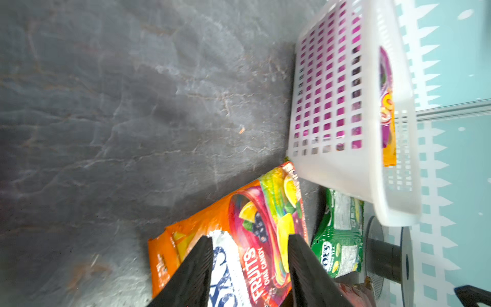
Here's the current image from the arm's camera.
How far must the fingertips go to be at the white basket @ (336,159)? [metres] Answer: 0.103
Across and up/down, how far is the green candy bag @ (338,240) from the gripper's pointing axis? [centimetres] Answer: right 14.0, then down 15.0
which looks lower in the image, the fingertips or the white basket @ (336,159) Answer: the fingertips
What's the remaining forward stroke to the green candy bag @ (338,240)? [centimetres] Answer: 11.5
